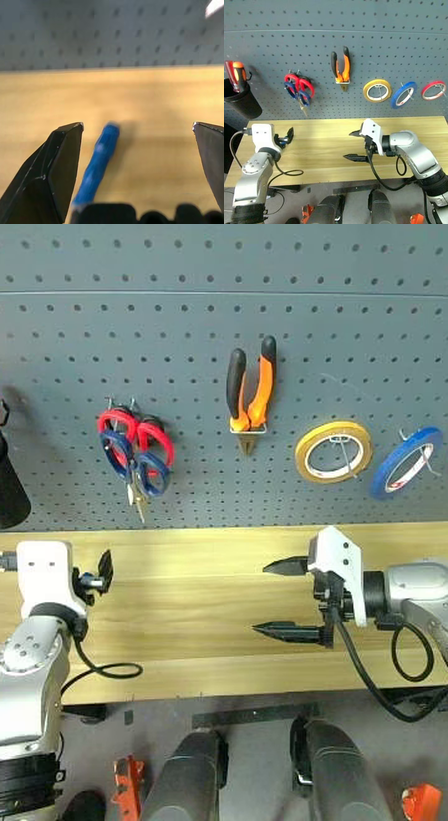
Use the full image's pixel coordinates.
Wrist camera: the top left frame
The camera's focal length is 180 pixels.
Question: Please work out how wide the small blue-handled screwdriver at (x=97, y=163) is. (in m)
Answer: Approximately 0.017 meters

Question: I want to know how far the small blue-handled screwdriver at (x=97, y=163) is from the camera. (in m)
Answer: Approximately 0.182 meters

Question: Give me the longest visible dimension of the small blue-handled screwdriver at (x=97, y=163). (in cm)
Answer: Approximately 8.6 centimeters

